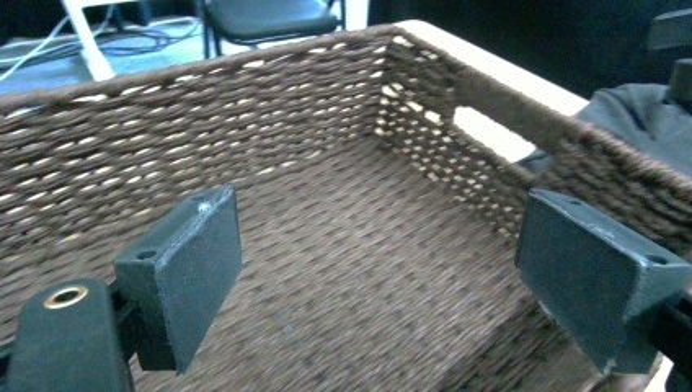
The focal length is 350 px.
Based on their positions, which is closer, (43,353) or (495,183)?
(43,353)

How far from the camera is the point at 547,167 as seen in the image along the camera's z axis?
0.778 feet

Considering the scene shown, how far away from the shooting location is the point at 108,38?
5.855ft

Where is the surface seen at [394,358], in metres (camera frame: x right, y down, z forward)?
(0.031, 0.102, 0.220)

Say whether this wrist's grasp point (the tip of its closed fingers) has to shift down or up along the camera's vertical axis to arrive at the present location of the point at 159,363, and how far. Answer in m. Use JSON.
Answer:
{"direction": "down", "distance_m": 0.026}

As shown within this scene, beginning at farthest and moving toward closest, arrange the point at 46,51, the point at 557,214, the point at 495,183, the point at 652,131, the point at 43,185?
1. the point at 46,51
2. the point at 652,131
3. the point at 495,183
4. the point at 43,185
5. the point at 557,214

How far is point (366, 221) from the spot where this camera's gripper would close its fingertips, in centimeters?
18.2

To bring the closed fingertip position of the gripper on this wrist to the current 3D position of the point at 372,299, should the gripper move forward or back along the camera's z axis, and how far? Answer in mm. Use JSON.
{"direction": "forward", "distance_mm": 134}

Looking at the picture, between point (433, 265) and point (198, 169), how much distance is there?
0.640ft

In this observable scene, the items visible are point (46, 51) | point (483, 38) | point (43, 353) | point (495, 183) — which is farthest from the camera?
point (46, 51)

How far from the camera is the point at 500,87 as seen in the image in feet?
0.796

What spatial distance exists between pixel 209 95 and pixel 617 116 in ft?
1.370

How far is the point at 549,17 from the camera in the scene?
114.5cm

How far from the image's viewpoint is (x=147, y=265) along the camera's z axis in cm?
6.2

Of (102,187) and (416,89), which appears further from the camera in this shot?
(416,89)

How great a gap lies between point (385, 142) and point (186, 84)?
0.642 feet

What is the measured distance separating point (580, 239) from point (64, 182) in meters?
0.268

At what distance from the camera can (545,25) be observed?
1.162m

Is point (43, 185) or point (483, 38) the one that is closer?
point (43, 185)

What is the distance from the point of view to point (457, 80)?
0.875 feet

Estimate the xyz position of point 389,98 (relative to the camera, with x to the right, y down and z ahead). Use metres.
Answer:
(0.042, -0.090, 0.331)

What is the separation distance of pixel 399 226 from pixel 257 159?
0.438ft

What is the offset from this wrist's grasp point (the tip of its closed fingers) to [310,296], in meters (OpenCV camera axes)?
(-0.034, 0.063, 0.131)

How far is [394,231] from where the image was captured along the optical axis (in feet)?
0.950

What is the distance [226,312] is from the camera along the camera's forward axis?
0.752 ft

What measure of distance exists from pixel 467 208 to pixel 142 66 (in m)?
1.791

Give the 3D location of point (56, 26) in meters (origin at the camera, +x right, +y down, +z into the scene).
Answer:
(-1.338, -0.781, 1.628)
